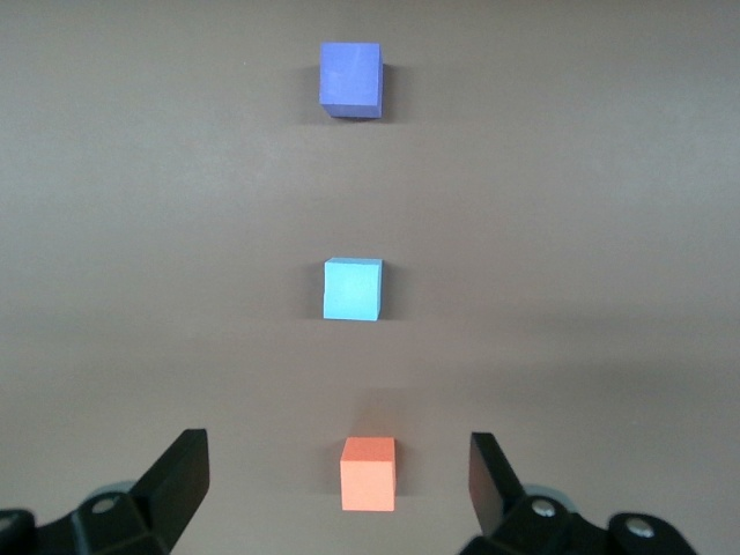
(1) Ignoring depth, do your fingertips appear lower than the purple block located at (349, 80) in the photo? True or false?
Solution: True
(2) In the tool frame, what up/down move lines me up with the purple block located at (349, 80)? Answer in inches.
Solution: Up: 8.9 inches
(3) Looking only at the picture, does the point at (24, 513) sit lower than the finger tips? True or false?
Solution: True
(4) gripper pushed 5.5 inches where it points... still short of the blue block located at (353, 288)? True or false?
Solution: True
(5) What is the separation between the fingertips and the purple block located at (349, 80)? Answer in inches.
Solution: 15.3 inches
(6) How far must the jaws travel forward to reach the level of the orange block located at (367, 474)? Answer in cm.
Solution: 33.4 centimeters
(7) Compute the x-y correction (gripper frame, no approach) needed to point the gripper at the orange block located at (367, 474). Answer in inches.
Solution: Right: 0.3 inches, down: 8.2 inches
